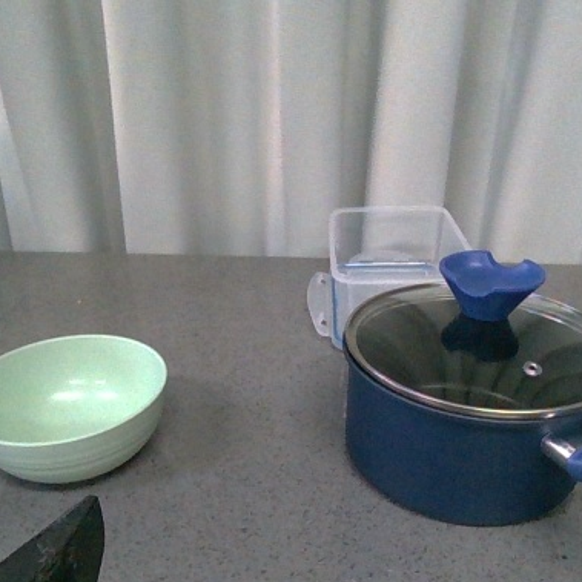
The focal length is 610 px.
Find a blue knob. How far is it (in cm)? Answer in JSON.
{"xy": [487, 287], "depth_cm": 35.3}
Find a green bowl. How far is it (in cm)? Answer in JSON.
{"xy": [57, 410], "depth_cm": 45.6}
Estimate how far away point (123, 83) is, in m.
0.675
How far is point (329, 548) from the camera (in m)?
0.357
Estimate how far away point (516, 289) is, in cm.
34.5
